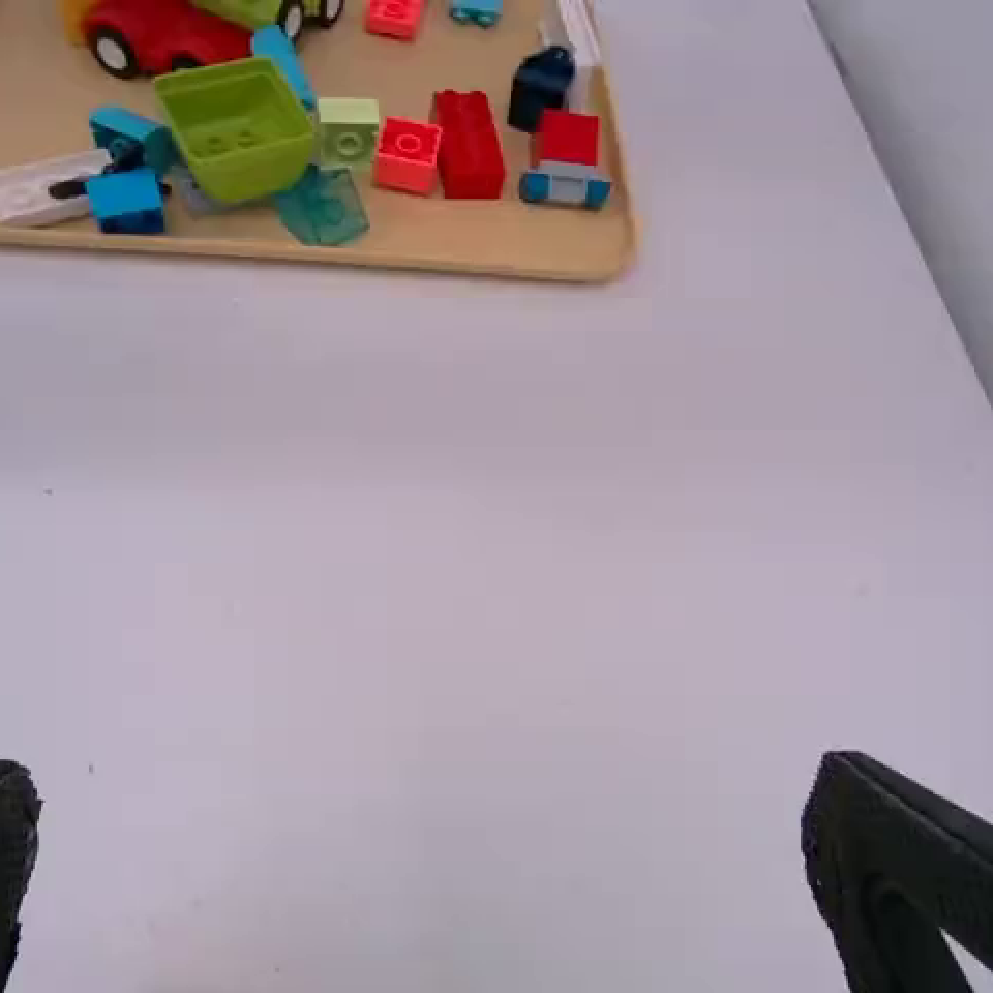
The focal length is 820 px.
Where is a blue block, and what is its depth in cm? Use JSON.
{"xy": [123, 197], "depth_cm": 37.6}
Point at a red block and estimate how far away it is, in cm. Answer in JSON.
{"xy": [472, 170], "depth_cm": 43.1}
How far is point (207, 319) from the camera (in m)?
0.390
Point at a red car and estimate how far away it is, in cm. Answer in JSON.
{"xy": [133, 36], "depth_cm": 43.9}
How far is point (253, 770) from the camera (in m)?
0.299
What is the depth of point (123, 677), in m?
0.308
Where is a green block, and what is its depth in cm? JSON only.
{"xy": [348, 123], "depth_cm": 41.7}
